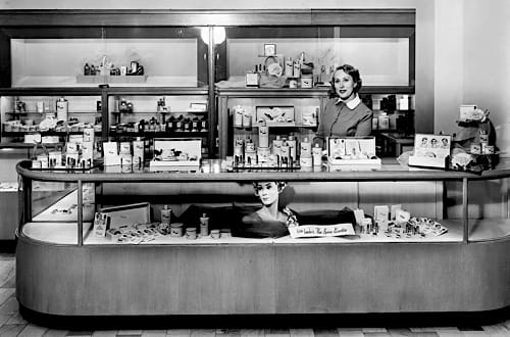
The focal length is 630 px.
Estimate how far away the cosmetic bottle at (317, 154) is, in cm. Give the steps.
Opposite edges: (316, 143), (318, 166)
Physical span ≈ 14.4 cm
Apparent span = sqrt((318 - 316)^2 + (166 - 143)^2) = 23 px
Depth = focal length * physical span / apparent span = 630 * 14.4 / 23 = 394.4 cm
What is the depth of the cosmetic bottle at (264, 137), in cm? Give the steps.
Opposite edges: (263, 125), (263, 147)
Physical span ≈ 14.7 cm
Apparent span = 147 - 125 = 22 px
Depth = focal length * physical span / apparent span = 630 * 14.7 / 22 = 421.0 cm
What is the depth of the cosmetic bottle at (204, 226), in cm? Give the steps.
Opposite edges: (204, 213), (204, 236)
Physical span ≈ 14.4 cm
Apparent span = 236 - 213 = 23 px
Depth = focal length * physical span / apparent span = 630 * 14.4 / 23 = 394.4 cm
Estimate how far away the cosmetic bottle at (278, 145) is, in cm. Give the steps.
Opposite edges: (279, 135), (275, 154)
Physical span ≈ 12.5 cm
Apparent span = sqrt((279 - 275)^2 + (154 - 135)^2) = 19 px
Depth = focal length * physical span / apparent span = 630 * 12.5 / 19 = 414.5 cm
